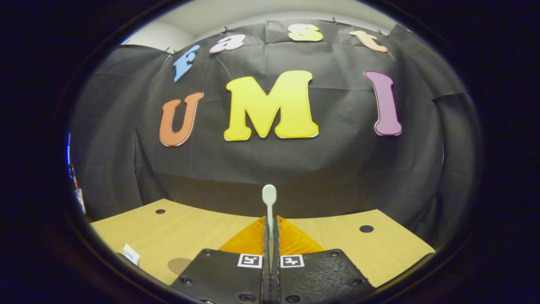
Q: what's the real distance point (248,218) to point (318,215)
A rough figure will do.
A: 28 centimeters
Q: Let me know the depth of point (325,177). A rough figure will do.
A: 45 centimeters
Q: Is point (248,218) at less than 30 centimeters from the camera?
A: No
Q: At what distance from the camera does point (232,194) appear? A rough figure will do.
A: 50 centimeters
Q: Please tell me the depth of point (318,215) as seen from the camera. A rough figure will do.
A: 47 centimeters
Q: distance from point (232,194) to point (325,177)? A rough figure will do.
A: 35 centimeters
Q: How much is the distance from point (298,169) to point (341,63)? A rough figure will do.
A: 56 centimeters
